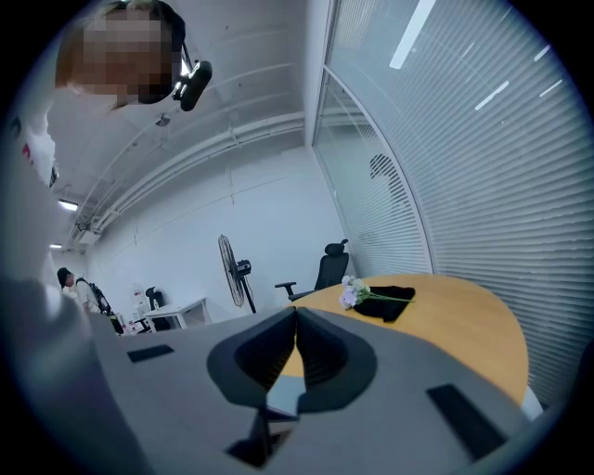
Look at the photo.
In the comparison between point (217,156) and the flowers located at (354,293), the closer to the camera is the flowers located at (354,293).
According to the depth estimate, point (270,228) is 1.94 m from the camera.
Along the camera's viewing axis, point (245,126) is 1.52 m out.
